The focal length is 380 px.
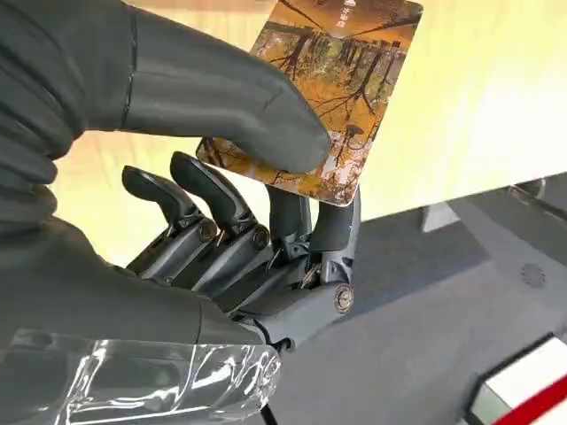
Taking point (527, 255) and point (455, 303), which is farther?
point (455, 303)

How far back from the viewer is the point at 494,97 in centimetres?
36.0

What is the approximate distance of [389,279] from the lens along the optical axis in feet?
5.725

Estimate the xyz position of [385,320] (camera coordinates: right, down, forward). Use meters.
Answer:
(0.515, 0.540, 1.876)

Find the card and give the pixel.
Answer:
(342, 84)

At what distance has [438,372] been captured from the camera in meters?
2.416

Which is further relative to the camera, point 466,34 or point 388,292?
point 388,292

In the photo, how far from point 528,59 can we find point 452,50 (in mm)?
116

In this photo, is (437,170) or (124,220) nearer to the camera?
(124,220)

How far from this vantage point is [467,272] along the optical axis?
2030mm

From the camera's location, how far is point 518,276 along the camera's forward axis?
4.164 feet

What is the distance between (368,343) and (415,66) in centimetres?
181.9

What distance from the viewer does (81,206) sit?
24.1 cm

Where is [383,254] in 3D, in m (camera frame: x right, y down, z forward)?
(0.437, 0.184, 1.641)

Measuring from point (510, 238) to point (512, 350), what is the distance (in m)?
2.167

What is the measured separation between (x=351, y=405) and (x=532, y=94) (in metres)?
2.092

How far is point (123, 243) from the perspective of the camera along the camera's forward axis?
26.3 centimetres

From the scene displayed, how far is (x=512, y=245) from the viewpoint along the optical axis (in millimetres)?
1260
